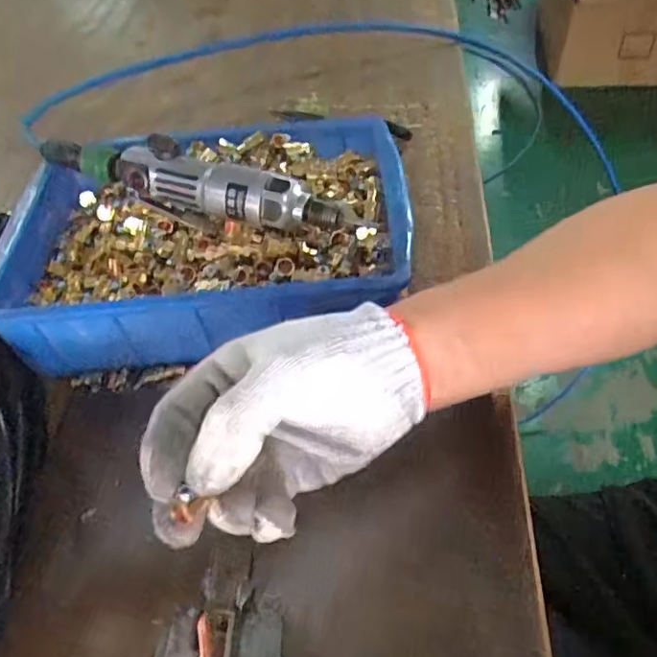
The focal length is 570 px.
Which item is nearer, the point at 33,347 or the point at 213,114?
the point at 33,347

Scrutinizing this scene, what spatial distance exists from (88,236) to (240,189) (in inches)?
6.10

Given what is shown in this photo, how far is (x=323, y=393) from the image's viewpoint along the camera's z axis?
0.271 metres

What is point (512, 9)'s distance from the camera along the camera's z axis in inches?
59.44

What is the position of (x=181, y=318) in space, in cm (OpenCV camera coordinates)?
(-9.8, -0.7, 38.4)

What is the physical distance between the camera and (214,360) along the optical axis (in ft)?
0.958

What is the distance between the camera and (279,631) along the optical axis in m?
0.298

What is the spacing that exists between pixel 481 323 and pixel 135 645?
0.814 feet

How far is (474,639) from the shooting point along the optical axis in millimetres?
292

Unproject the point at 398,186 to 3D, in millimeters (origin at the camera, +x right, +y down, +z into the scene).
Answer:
(52, -106, 421)

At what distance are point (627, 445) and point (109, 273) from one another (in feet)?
3.577

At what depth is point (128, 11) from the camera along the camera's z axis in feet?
4.100

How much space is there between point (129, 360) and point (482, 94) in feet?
7.116

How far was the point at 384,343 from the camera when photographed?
0.286 meters

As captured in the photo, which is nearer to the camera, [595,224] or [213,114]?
[595,224]

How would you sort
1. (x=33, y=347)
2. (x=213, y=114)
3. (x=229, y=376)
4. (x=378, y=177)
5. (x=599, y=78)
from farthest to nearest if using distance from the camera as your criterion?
(x=599, y=78)
(x=213, y=114)
(x=378, y=177)
(x=33, y=347)
(x=229, y=376)

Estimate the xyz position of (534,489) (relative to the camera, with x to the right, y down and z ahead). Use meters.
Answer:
(0.417, 0.325, 1.147)

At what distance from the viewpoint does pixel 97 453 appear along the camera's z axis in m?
0.378

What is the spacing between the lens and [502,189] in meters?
1.707

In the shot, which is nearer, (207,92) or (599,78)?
(207,92)

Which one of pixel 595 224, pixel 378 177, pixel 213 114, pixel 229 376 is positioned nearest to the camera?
pixel 229 376

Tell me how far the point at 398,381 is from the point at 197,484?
0.109 metres

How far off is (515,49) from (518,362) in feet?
6.036
